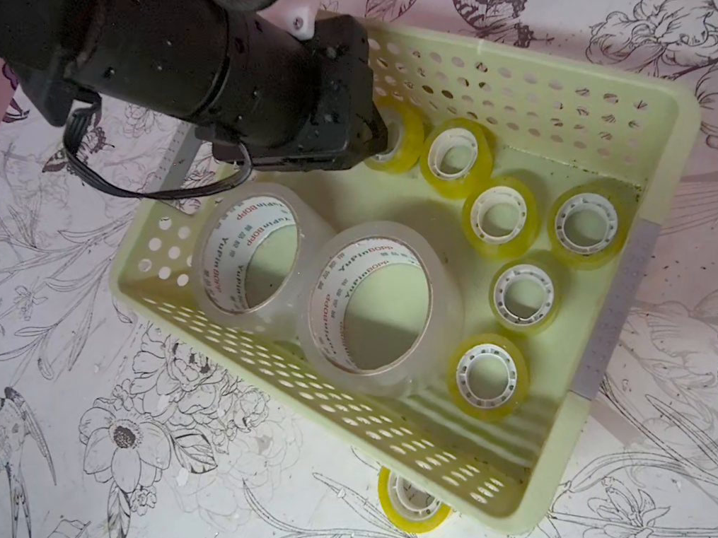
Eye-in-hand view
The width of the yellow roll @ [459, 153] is 5.1cm.
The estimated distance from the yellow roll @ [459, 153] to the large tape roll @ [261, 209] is 14.9cm.
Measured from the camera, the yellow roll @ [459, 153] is 34.5cm away.
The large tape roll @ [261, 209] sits 35.0cm from the camera.
